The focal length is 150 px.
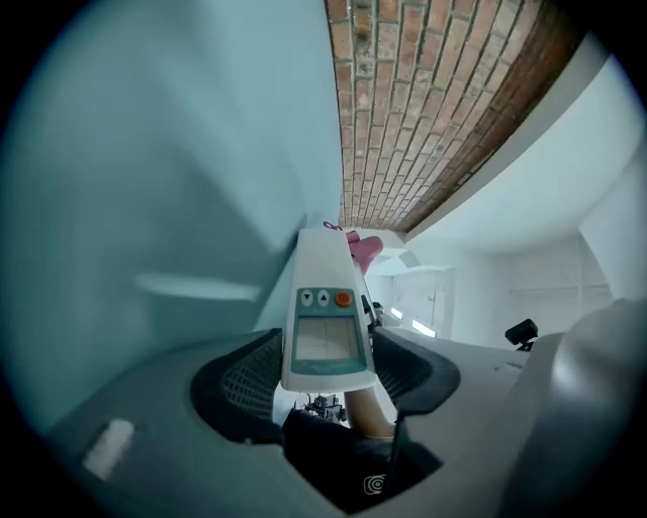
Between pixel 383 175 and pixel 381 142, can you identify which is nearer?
pixel 381 142

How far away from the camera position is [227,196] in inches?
2.93

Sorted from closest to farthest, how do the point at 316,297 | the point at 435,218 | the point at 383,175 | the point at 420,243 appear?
the point at 316,297, the point at 383,175, the point at 435,218, the point at 420,243

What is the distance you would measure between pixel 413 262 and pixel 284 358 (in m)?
1.78

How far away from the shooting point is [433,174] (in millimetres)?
642

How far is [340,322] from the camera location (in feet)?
0.29

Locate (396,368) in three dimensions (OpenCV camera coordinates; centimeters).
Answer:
(3.5, 5.7, 6.2)

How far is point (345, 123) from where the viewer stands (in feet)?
1.52

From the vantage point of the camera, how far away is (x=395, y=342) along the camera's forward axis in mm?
65

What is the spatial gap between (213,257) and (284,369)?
0.07 m

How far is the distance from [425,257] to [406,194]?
905mm

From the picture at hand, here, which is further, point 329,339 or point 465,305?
point 465,305

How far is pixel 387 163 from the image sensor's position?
64.0 centimetres

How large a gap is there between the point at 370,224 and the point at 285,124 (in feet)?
4.56

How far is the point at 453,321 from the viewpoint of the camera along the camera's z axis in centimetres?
144.4

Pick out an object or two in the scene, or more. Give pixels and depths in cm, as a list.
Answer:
- long white remote control (326, 315): 9.1 cm

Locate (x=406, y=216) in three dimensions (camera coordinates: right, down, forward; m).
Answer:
(0.662, -0.327, 1.155)

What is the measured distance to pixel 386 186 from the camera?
82.3 centimetres
